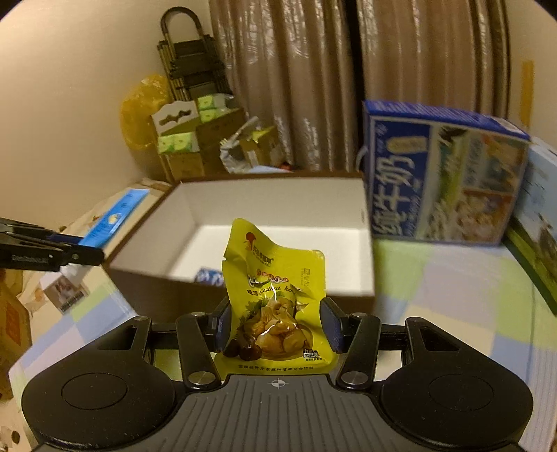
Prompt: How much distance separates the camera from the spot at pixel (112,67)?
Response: 1122 mm

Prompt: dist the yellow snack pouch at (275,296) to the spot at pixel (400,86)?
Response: 1415 mm

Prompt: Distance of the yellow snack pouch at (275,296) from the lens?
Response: 139 mm

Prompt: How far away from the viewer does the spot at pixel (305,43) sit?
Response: 1209 mm

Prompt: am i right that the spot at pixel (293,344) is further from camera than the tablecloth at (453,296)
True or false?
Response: False

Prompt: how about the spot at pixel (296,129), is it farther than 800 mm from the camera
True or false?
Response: True

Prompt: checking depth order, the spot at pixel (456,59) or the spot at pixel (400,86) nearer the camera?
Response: The spot at pixel (456,59)

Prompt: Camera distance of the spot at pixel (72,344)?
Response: 322 mm

